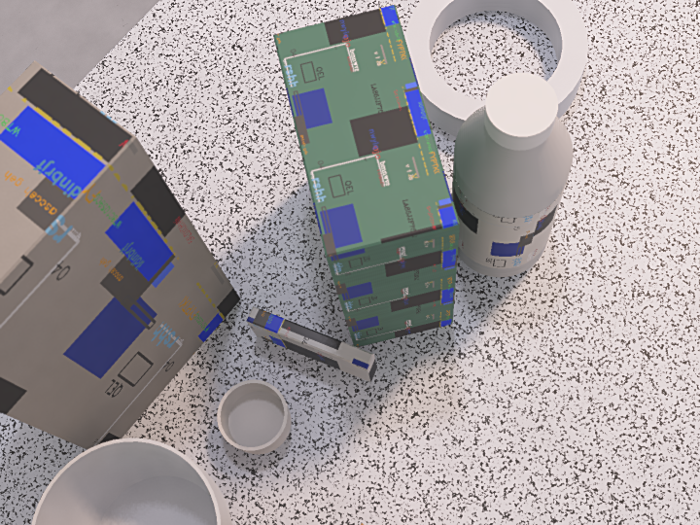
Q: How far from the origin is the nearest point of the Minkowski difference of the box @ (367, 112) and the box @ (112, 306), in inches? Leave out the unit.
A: 2.2
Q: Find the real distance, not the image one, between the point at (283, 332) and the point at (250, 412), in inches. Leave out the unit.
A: 2.0
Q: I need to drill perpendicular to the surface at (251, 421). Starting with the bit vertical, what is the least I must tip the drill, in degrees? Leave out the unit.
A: 0
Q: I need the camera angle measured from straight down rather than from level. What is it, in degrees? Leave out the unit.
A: 20
